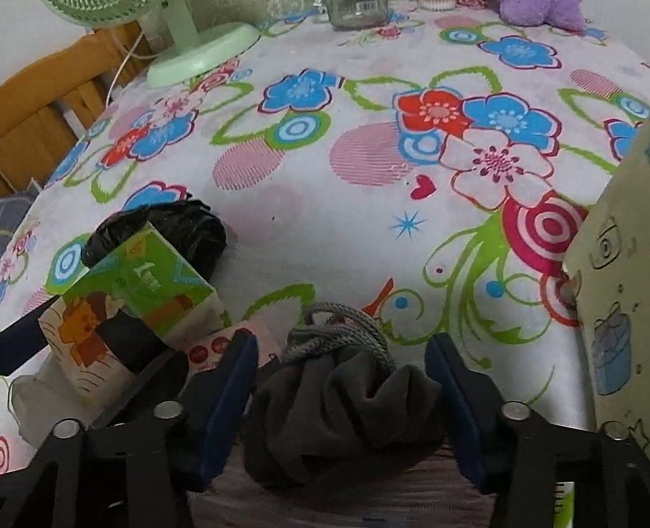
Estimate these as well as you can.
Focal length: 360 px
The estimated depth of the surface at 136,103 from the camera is 38.4 cm.
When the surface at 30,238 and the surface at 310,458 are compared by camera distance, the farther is the surface at 30,238.
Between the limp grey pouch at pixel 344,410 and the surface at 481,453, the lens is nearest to the surface at 481,453.
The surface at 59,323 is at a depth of 11.8 cm.
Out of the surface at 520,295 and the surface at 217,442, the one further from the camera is the surface at 520,295.
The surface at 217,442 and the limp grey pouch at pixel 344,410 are 3.3 cm apart.
